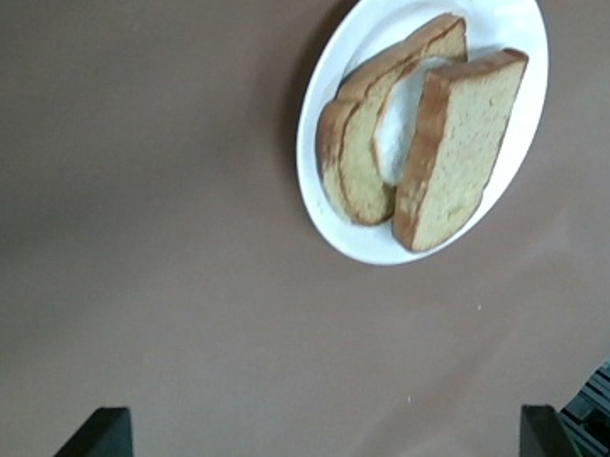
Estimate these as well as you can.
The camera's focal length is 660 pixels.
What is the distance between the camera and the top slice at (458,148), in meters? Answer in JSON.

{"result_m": 0.422}

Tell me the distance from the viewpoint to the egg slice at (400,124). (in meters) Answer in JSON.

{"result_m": 0.432}

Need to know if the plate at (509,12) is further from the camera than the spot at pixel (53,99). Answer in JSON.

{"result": true}

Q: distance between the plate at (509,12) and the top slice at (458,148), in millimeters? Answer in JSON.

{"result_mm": 113}

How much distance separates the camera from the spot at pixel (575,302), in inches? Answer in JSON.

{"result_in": 29.0}

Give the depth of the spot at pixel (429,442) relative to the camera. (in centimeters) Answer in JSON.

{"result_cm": 68.9}

